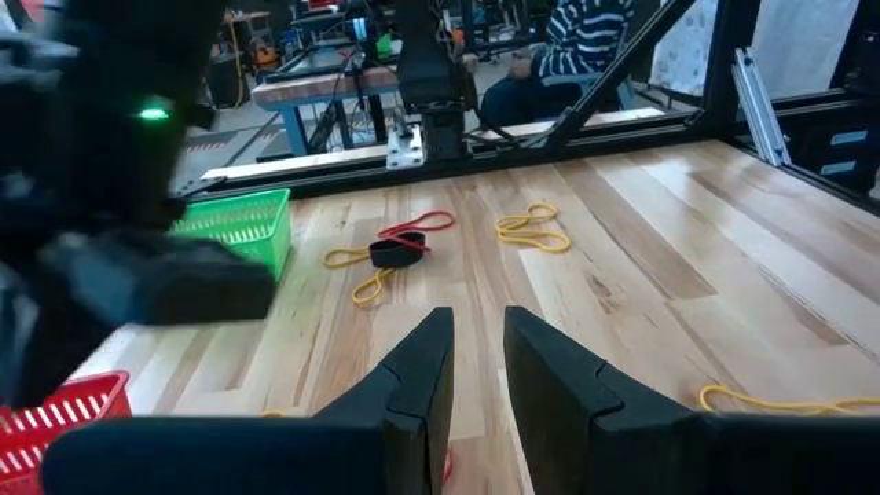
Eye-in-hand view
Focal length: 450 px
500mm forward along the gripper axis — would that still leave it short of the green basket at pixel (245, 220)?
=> Nope.
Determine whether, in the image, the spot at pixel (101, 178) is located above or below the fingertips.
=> Above.
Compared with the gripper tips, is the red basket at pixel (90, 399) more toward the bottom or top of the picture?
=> Bottom.
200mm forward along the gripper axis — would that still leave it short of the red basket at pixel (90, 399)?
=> Nope.
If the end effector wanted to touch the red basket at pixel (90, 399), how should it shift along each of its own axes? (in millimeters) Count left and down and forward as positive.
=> [213, 111, 112]
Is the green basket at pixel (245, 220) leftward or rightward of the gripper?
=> left
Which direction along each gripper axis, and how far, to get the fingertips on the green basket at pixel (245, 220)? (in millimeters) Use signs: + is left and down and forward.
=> [224, 76, 362]
